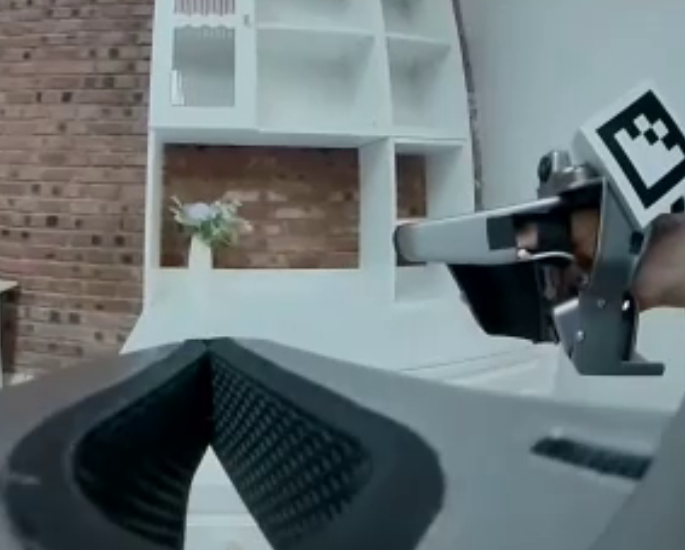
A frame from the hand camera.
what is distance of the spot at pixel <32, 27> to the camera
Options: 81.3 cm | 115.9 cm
81.3 cm
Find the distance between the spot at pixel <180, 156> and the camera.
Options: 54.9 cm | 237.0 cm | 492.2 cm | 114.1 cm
114.1 cm
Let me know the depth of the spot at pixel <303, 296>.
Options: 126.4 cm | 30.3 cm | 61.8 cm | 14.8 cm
126.4 cm
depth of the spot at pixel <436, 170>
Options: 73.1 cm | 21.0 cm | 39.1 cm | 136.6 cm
136.6 cm
